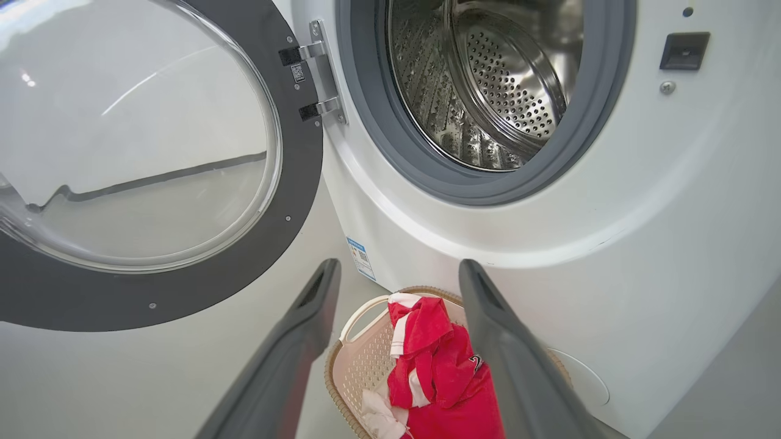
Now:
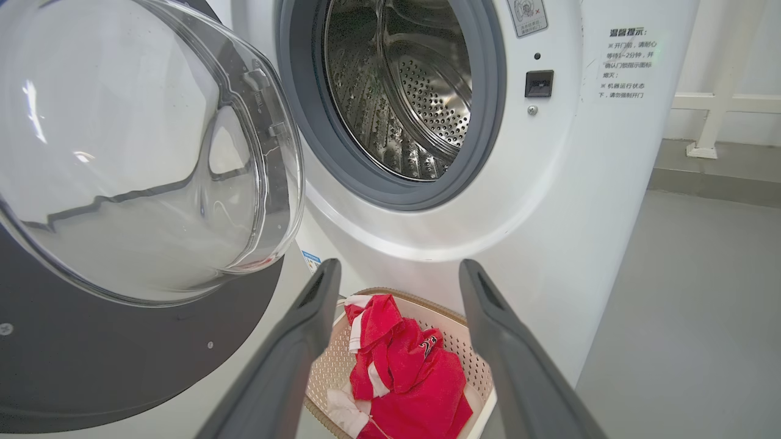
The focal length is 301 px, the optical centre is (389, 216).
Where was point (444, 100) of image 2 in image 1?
[516, 79]
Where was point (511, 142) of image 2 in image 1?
[627, 130]
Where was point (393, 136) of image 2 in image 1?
[453, 119]
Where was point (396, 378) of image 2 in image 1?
[439, 392]
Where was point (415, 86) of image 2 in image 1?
[484, 62]
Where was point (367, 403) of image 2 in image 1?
[404, 412]
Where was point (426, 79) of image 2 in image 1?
[498, 54]
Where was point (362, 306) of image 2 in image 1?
[408, 306]
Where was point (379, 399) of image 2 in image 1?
[417, 409]
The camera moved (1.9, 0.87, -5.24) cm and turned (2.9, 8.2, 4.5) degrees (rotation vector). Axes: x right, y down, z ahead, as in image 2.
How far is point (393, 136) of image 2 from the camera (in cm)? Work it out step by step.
Same point in image 1: (453, 119)
Lens distortion: small
With the camera's turn undone = (453, 119) rotated by (-2.9, -8.2, -4.5) degrees = (402, 134)
Disparity in x = 402 − 393 = 9 px, too small to triangulate
Depth ≈ 69.8 cm
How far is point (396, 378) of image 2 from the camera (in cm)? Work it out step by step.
Same point in image 1: (439, 392)
Lens distortion: small
With the camera's turn undone = (439, 392) rotated by (-2.9, -8.2, -4.5) degrees = (411, 407)
Disparity in y = 407 − 378 = 29 px
Pixels from centre = 407 − 216 = 191 px
Depth = (focal length × move down − pixels from centre × move ahead) ÷ disparity = (301 × 0.87 − 191 × (-5.24)) ÷ 29 = (261.87 − (-1000.84)) ÷ 29 = 1262.71 ÷ 29 = 43.5 cm
